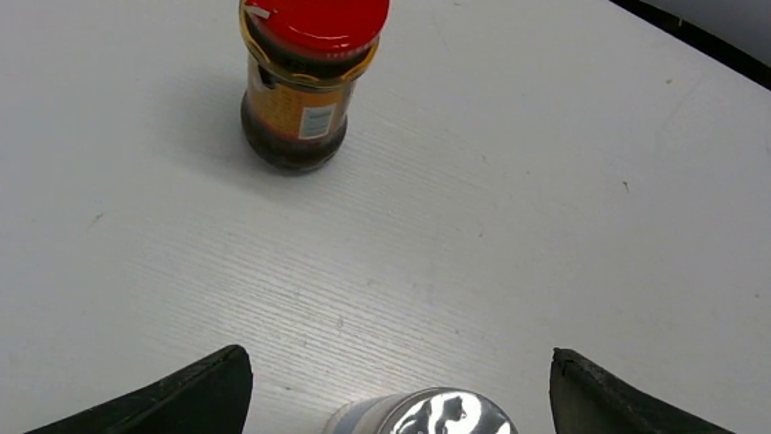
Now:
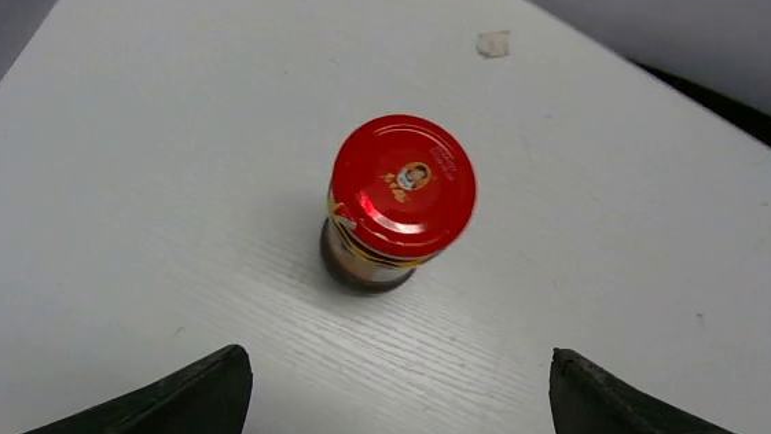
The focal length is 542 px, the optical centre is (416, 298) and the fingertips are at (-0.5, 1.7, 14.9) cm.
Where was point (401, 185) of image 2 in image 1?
out of view
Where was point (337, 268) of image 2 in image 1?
[261, 134]
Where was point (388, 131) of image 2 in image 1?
out of view
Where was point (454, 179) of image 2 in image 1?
out of view
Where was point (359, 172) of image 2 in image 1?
out of view
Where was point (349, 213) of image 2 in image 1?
[261, 3]
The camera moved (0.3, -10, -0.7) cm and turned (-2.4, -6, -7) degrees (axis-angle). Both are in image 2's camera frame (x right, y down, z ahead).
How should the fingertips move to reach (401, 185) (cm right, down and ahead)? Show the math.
Same point in image 1: out of view, so can't triangulate
Depth by eye ≈ 23.6 cm
Right of the camera = (x - centre x) · depth / focal length = (401 - 416) · 23.6 / 542 = -0.7 cm
Down from the camera = (y - centre y) · depth / focal length = (185 - 298) · 23.6 / 542 = -4.9 cm
Offset = (right, down, depth) - fingertips = (-0.7, -4.9, 23.6) - (-0.5, 1.7, 14.9) = (-0.2, -6.6, 8.7) cm
Would the fingertips close on that exact spot? no
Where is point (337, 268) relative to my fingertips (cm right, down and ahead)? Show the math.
Same point in image 1: (261, 134)
Lens distortion: small
With the camera's turn undone = (261, 134) rotated by (2.4, 6, 7) degrees = (341, 99)
Parallax in y = 99 - 268 = -169 px
Pixels from centre = 99 - 298 = -199 px
Depth = (focal length · move down - pixels from centre · move ahead) / parallax = (542 · (-10) - (-199) · (-0.7)) / (-169) = (-5420 - 139.3) / (-169) = -5559.3 / (-169) = 32.9 cm
Right of the camera = (x - centre x) · depth / focal length = (337 - 416) · 32.9 / 542 = -4.8 cm
Down from the camera = (y - centre y) · depth / focal length = (268 - 298) · 32.9 / 542 = -1.8 cm
Offset = (right, down, depth) - fingertips = (-4.8, -1.8, 32.9) - (-0.5, 1.7, 14.9) = (-4.3, -3.5, 18.0) cm
Would the fingertips close on that exact spot? no
